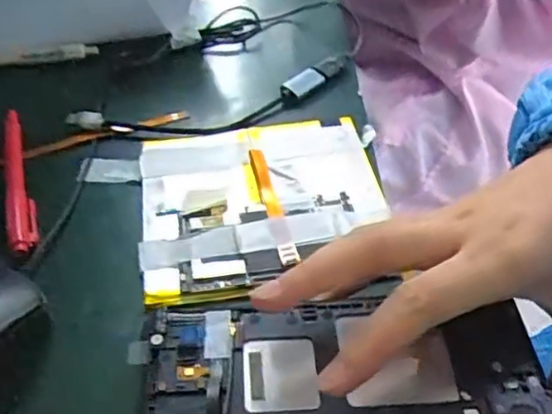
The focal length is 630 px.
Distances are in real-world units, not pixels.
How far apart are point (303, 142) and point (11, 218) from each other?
171 mm

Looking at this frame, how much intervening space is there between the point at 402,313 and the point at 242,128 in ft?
0.65

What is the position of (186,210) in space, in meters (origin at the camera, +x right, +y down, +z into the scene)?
(-0.048, 0.002, 0.337)

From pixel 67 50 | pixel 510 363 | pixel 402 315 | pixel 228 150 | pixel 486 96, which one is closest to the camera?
pixel 402 315

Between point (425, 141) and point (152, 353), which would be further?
point (425, 141)

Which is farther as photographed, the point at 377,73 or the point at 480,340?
the point at 377,73

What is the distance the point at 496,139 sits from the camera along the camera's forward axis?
759 mm

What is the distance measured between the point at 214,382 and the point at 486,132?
598mm

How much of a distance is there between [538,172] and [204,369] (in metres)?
0.16

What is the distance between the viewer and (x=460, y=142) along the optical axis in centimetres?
75.5

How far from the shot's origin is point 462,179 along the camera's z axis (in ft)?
2.57

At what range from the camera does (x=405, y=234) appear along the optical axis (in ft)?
0.77

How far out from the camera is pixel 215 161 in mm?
366

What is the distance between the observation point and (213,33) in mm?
466

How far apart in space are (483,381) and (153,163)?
0.21m

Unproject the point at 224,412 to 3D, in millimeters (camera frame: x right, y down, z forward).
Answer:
(-19, 75, 232)

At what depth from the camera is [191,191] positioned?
352 millimetres

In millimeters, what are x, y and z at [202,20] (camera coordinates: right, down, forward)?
(-62, -157, 530)

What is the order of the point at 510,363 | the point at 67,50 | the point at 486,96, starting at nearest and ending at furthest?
1. the point at 510,363
2. the point at 67,50
3. the point at 486,96

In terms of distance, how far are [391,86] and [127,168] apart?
0.45 meters

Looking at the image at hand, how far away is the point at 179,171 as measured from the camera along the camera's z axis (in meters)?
0.36

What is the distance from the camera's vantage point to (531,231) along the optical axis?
23.4 centimetres

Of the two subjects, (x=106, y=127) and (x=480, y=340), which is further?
(x=106, y=127)
